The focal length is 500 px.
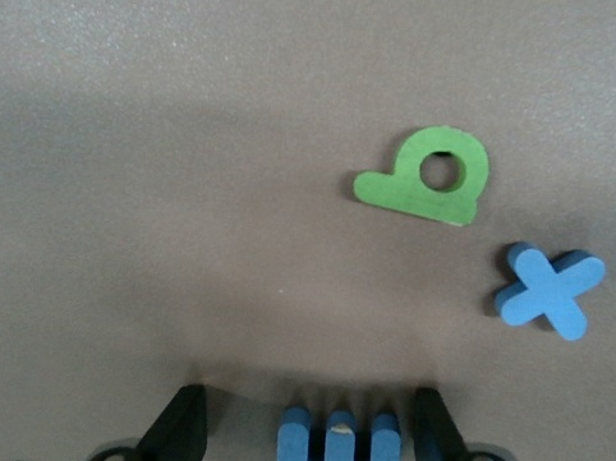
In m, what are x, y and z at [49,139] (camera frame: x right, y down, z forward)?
(-0.070, -0.024, 0.138)

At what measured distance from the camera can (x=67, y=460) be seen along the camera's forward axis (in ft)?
0.52

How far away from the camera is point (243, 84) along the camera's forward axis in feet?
0.43

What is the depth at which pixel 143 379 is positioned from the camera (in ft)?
0.49

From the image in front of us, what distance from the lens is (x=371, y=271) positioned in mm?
138

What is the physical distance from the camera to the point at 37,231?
0.472 feet

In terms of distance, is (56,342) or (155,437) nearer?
(155,437)

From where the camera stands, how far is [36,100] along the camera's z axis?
0.448ft

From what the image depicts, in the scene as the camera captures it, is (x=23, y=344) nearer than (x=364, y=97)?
No

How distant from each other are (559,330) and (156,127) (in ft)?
0.40

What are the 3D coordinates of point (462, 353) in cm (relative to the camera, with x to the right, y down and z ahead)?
(4.5, 3.6, 14.0)

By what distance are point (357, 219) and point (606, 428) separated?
0.10 m

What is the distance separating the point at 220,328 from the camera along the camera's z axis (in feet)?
0.48

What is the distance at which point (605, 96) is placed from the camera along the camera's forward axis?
123 millimetres

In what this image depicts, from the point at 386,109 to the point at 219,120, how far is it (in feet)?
0.14

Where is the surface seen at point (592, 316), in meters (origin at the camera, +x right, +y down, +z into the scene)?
(0.081, 0.024, 0.134)

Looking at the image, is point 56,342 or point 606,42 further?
point 56,342

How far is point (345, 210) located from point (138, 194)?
57mm

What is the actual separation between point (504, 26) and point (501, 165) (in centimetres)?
3.5

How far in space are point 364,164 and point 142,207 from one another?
6.2 centimetres

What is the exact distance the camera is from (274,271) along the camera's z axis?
0.14m
